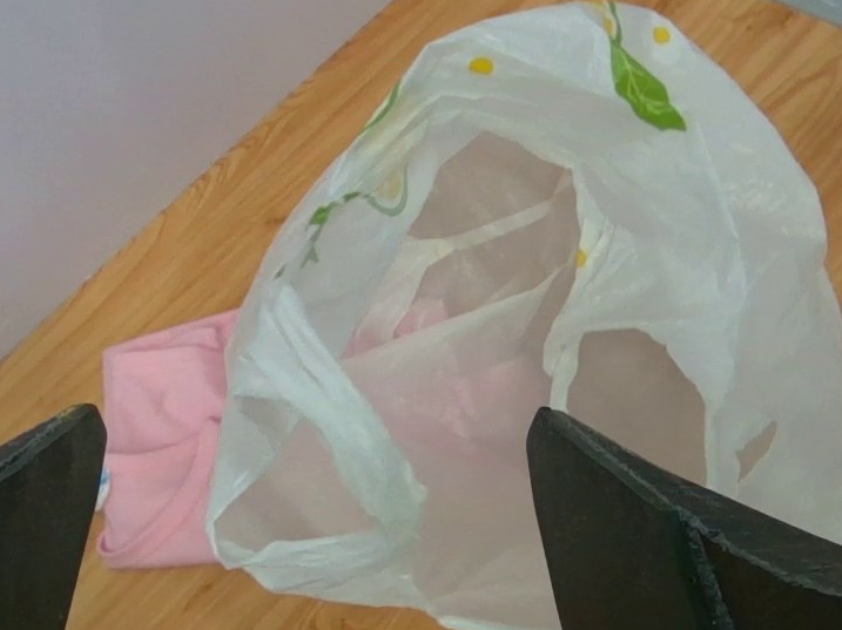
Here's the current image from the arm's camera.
the pink cloth at 160,368 left-right relation to gripper: Left
the pink cloth at 160,368 forward separation from the fingertips along the tool axis: 9.9 inches
